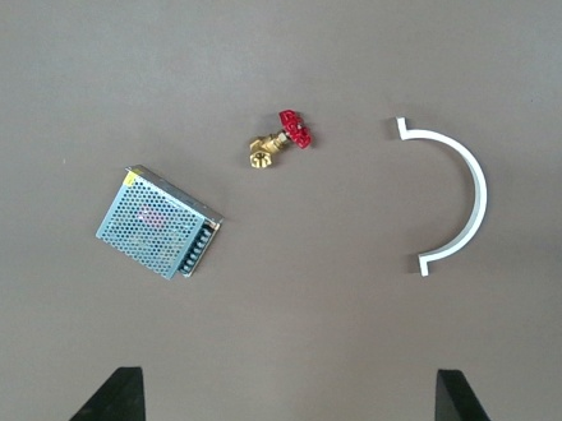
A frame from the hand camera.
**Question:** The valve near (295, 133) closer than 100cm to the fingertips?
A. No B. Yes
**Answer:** B.

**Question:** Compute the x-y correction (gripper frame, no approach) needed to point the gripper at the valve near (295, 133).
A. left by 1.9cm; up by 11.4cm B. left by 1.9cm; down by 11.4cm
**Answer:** A.

